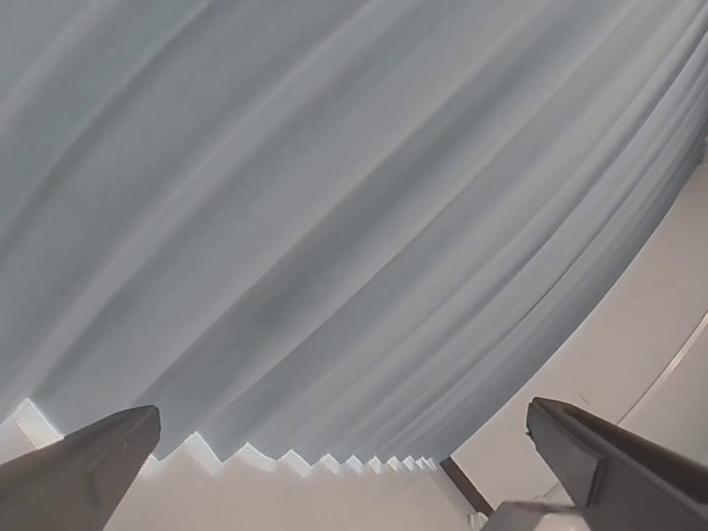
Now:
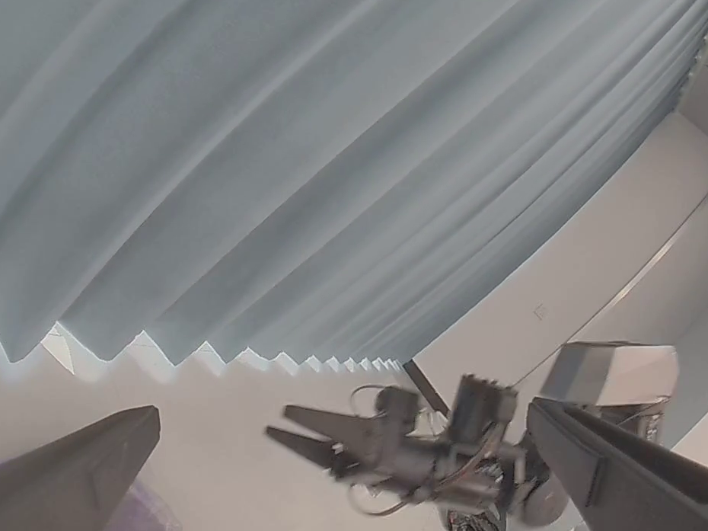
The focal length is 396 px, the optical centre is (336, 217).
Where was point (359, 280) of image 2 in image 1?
[370, 371]
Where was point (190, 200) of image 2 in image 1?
[158, 280]
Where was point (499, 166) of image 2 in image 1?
[515, 238]
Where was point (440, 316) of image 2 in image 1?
[475, 408]
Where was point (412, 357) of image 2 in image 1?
[449, 455]
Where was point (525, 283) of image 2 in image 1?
[567, 365]
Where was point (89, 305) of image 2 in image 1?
[61, 386]
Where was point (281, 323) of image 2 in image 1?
[284, 416]
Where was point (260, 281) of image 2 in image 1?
[247, 371]
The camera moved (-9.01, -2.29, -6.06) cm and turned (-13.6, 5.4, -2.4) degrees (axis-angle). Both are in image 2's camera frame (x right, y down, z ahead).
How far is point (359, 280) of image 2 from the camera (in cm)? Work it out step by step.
In image 1: (370, 371)
Lens distortion: small
With the camera's turn undone = (370, 371) rotated by (13.6, -5.4, 2.4) degrees = (327, 270)
Shift in x = 327 - 359 = -32 px
Pixels from centre = 327 - 336 = -9 px
Depth = (focal length · move right - pixels from centre · move ahead) / shift = (396 · (-9.01) - (-9) · (-6.06)) / (-32) = (-3567.96 - 54.54) / (-32) = -3622.5 / (-32) = 113.2 cm
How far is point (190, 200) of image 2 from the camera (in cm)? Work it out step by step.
In image 1: (158, 280)
Lens distortion: too large to triangulate
Estimated depth ≈ 59.0 cm
